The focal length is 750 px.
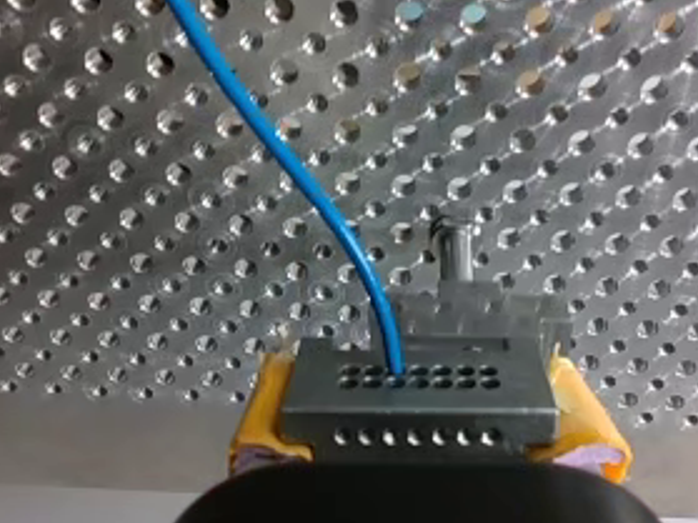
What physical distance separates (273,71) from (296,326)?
10.8 centimetres

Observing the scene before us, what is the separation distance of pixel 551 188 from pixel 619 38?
56 mm

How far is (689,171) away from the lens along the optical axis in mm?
256

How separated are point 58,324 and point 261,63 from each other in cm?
14.8

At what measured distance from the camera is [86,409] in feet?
1.155

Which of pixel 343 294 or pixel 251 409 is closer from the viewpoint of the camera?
pixel 251 409

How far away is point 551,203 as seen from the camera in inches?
10.57

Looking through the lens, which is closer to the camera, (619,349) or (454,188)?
(454,188)

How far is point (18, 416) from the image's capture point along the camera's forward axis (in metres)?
0.359

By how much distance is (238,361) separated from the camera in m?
0.331

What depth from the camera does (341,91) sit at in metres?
0.252

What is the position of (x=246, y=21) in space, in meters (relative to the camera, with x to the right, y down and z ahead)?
(-0.032, -0.076, 0.242)

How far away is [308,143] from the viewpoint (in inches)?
10.41

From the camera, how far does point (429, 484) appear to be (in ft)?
0.259

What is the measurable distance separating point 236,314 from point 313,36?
120mm

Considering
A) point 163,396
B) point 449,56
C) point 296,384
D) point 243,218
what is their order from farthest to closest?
point 163,396
point 243,218
point 449,56
point 296,384

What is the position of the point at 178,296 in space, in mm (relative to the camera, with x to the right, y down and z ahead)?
(-68, 14, 309)

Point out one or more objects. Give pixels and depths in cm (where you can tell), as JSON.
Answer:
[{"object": "small pin", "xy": [451, 251], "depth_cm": 26.8}, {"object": "blue cable", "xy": [273, 141]}, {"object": "grey metal connector", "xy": [419, 386], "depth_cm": 11.8}]
